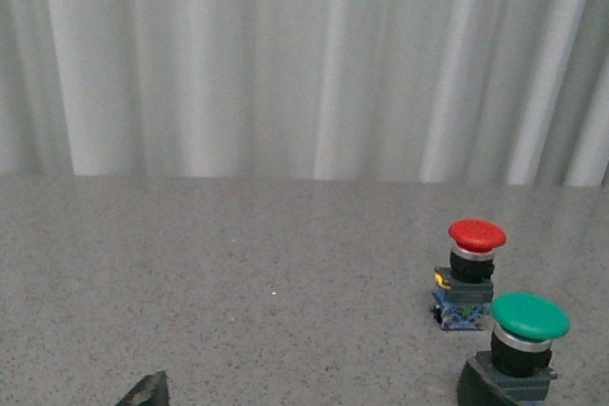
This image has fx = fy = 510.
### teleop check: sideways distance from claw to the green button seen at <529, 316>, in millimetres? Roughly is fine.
right by 133 mm

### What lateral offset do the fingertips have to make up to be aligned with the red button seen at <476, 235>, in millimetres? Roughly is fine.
right by 141 mm

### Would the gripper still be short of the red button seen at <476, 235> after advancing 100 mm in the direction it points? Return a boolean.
true

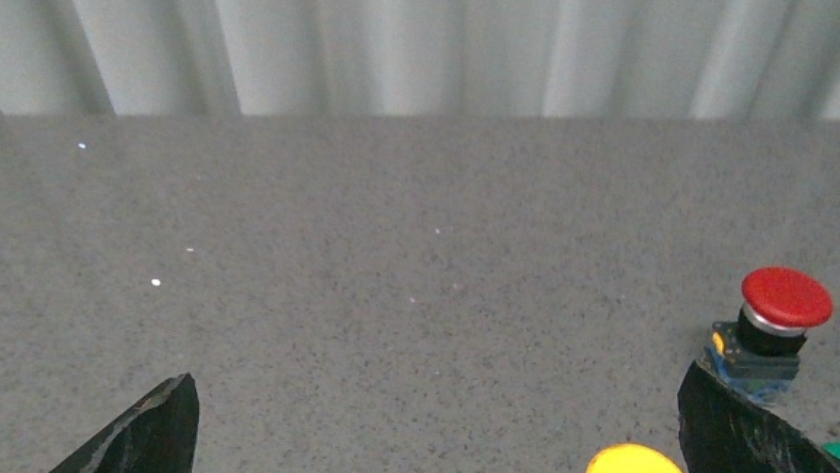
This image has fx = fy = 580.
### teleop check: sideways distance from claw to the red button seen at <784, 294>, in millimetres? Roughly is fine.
right by 190 mm

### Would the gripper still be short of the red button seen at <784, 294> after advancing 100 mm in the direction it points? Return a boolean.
true

